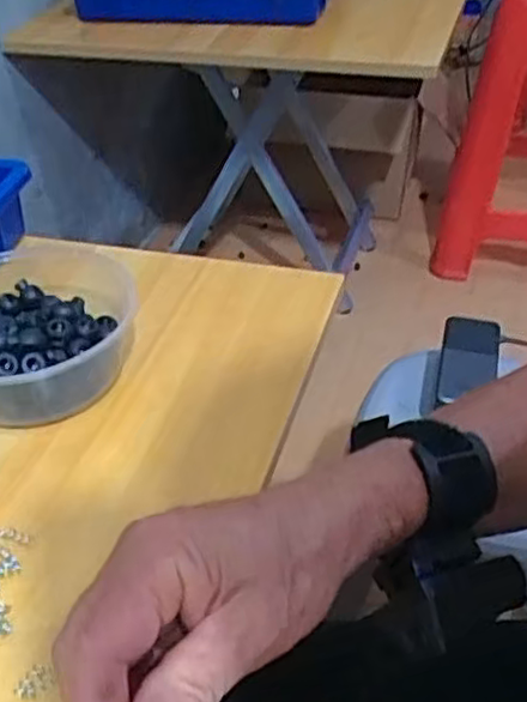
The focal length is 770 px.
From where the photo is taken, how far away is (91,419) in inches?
18.71

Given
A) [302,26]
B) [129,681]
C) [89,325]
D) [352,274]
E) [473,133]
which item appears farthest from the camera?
[352,274]

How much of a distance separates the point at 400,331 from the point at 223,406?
0.95 metres

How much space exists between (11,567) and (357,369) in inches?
40.61

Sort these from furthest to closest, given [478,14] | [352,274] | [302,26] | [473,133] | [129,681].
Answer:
1. [478,14]
2. [352,274]
3. [473,133]
4. [302,26]
5. [129,681]

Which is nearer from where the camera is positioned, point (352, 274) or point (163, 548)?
point (163, 548)

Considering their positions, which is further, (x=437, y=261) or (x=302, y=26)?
(x=437, y=261)

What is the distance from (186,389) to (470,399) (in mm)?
207

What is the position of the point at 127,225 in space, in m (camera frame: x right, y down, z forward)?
(-0.271, -0.245, 1.557)

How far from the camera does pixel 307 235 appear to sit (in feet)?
5.05

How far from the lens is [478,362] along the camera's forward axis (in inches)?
29.54

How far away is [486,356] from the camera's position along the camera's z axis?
756 millimetres

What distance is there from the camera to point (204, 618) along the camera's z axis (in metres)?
0.24

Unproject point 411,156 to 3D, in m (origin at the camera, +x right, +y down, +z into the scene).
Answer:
(0.289, -0.377, 1.598)

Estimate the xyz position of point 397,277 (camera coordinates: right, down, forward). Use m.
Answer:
(0.249, -0.133, 1.490)

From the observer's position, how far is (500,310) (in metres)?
1.42

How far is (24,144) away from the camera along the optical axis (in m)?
1.25

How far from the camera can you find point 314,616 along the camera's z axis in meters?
0.26

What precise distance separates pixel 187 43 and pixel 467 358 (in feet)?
1.90

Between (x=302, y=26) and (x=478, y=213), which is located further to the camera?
(x=478, y=213)

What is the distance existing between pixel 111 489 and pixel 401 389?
0.44 meters

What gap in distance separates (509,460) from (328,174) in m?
1.23

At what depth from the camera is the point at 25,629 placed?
0.36 m
